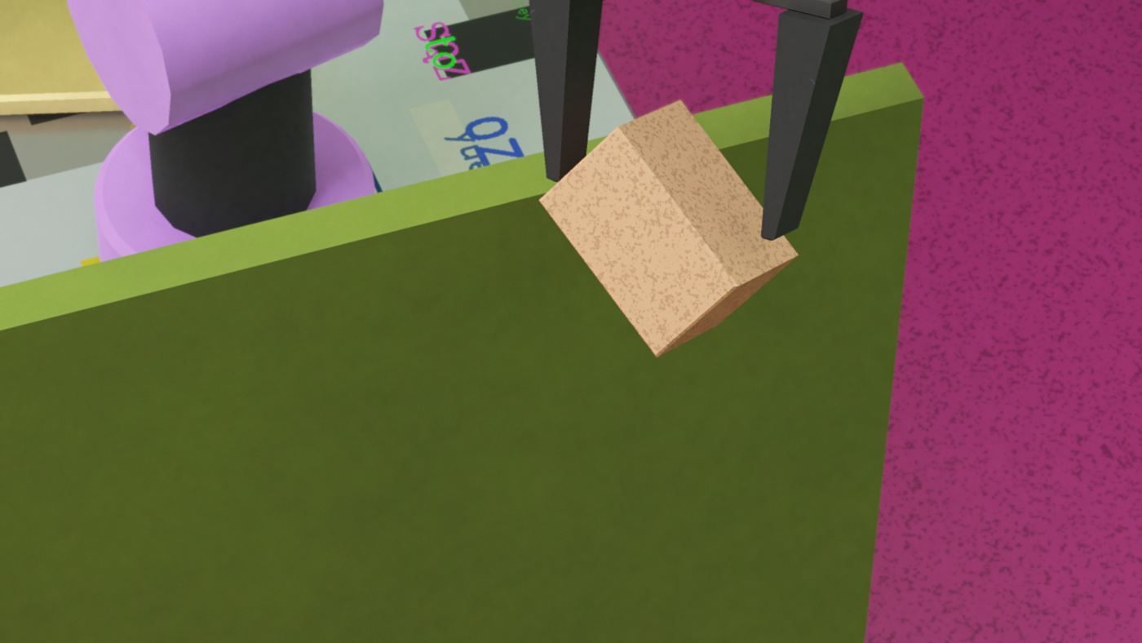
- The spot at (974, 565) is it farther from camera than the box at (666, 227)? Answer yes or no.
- Yes.
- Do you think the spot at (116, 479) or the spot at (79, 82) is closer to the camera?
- The spot at (116, 479).
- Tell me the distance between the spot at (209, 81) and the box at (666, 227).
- 0.32 metres.
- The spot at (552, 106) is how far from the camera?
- 1.34 metres.
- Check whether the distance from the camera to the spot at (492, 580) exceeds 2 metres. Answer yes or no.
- No.
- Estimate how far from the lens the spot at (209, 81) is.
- 1.58 metres.
